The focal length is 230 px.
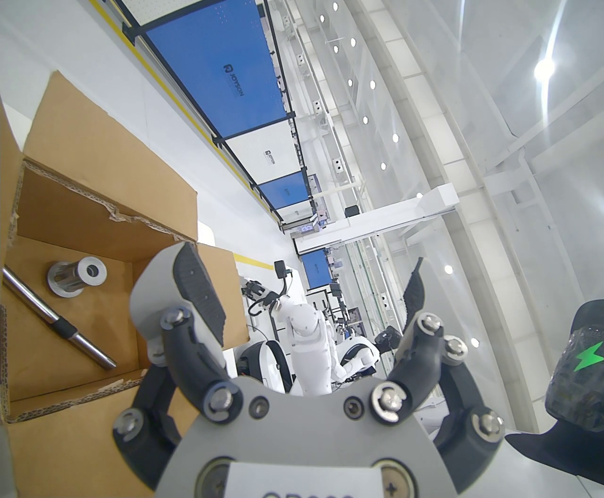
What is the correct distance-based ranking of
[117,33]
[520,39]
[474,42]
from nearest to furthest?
1. [117,33]
2. [520,39]
3. [474,42]

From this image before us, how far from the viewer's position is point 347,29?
6126 mm

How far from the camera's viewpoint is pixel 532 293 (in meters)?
4.326

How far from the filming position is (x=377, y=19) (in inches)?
208.40

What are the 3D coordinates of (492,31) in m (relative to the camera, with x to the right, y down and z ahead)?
(3.078, -3.644, 3.286)

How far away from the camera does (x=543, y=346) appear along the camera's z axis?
14.040 ft

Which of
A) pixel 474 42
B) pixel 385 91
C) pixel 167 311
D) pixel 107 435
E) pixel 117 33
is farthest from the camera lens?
pixel 385 91

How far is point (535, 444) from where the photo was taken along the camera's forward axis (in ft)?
0.975

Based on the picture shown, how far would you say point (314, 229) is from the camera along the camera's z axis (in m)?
6.559

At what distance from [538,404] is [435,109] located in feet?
22.330

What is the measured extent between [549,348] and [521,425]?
1.957 metres

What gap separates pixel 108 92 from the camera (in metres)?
1.335

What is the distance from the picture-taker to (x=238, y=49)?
6.604 feet

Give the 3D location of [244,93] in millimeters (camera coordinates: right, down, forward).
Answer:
(-711, -1747, 2452)

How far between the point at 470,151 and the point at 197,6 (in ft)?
17.351

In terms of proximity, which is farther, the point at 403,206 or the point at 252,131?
the point at 403,206

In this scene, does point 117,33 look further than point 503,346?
No

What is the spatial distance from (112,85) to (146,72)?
58.1 centimetres

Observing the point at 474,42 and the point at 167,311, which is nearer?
the point at 167,311

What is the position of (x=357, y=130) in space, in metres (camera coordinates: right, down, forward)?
(1.616, -3.883, 7.268)

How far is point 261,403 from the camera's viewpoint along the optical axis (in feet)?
0.207

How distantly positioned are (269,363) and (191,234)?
1.740 metres

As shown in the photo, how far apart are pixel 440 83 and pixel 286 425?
6.653 metres
